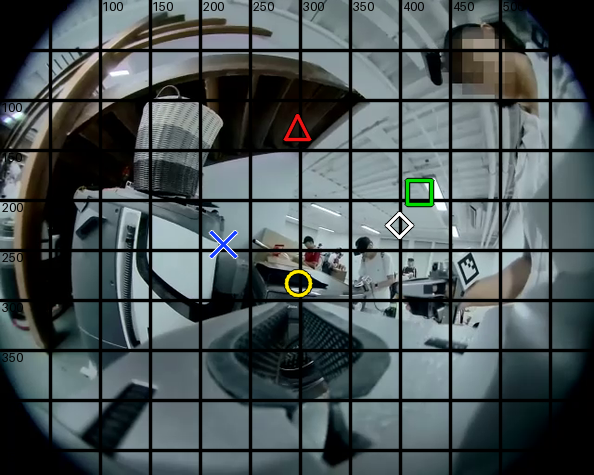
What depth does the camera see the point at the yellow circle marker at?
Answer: Approx. 0.64 metres.
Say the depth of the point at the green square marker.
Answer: Approx. 2.03 metres.
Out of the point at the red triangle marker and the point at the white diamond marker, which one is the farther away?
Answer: The point at the white diamond marker.
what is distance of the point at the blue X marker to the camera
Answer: Approx. 1.69 metres.
